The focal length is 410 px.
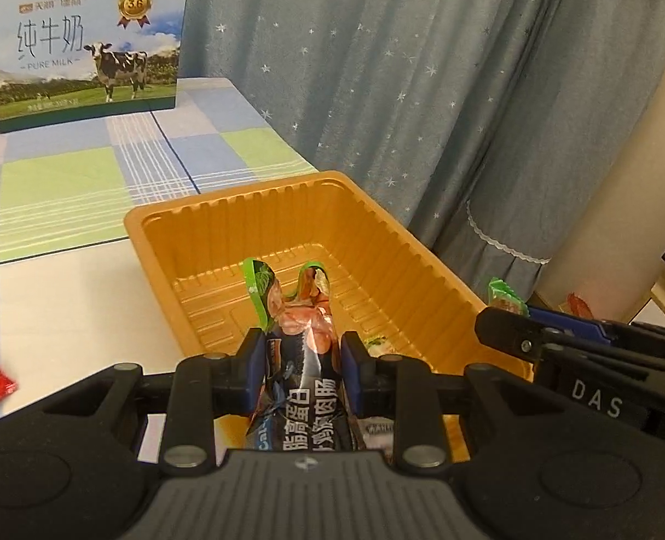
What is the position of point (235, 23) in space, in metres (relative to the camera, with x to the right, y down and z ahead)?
(-0.182, -0.473, 0.669)

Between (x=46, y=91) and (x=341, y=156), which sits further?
(x=341, y=156)

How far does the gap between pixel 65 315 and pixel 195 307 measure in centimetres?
10.7

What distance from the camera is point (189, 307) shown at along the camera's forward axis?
310mm

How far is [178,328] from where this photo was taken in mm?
222

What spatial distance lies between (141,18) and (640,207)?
4.973ft

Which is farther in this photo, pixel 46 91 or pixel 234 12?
pixel 234 12

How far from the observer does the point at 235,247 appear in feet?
1.14

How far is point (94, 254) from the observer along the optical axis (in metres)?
0.32

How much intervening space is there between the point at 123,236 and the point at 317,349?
282mm

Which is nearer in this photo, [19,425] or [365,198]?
[19,425]

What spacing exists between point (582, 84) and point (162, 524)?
1193 millimetres

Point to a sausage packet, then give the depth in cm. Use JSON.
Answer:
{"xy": [302, 332], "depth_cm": 14.2}

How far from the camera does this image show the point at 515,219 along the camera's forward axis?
1.18 m

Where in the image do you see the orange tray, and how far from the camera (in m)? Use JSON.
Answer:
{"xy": [426, 272], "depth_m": 0.331}

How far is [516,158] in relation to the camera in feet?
3.62

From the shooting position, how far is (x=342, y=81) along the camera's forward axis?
986 mm

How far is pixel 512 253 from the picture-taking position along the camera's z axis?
4.083 feet

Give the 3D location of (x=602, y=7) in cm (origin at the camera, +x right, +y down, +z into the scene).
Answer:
(71.5, -64.9, 71.3)
